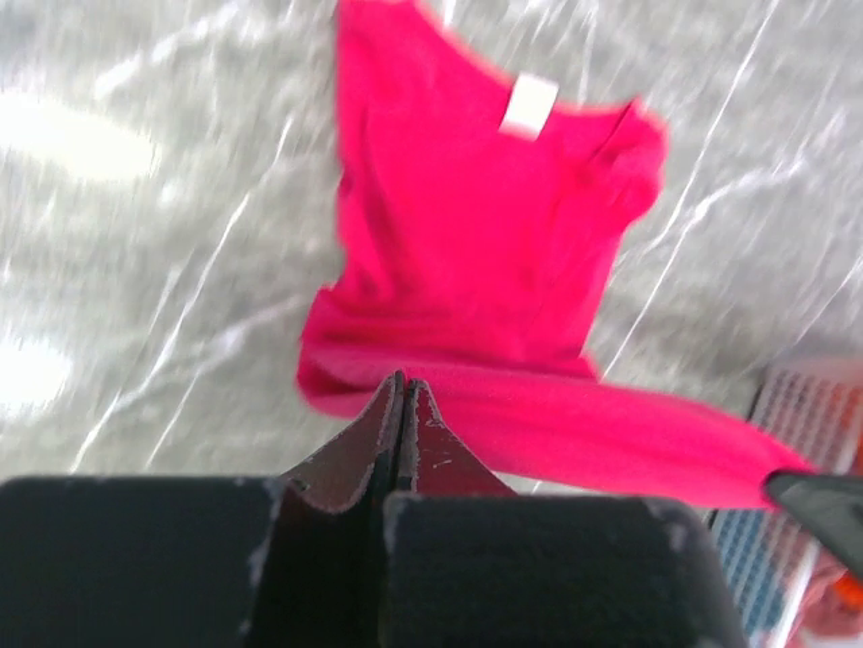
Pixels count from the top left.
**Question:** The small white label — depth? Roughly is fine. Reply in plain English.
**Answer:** The small white label sits about 0.32 m away.

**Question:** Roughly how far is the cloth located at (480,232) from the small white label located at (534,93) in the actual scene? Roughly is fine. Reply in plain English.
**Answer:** Straight line: 0.09 m.

